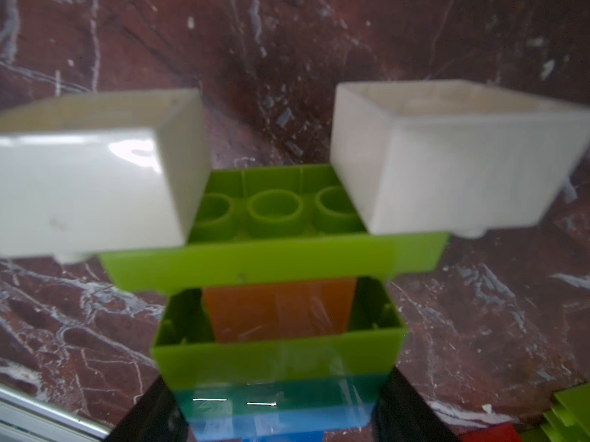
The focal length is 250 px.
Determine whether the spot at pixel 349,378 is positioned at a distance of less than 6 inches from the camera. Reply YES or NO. YES.
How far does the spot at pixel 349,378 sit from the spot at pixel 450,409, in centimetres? 15.7 centimetres.
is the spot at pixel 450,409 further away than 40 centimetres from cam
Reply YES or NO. NO.
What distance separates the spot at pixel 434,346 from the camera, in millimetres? 150 millimetres.
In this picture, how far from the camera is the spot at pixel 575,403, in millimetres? 159 millimetres.
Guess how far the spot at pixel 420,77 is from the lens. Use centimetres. 9.3 centimetres.
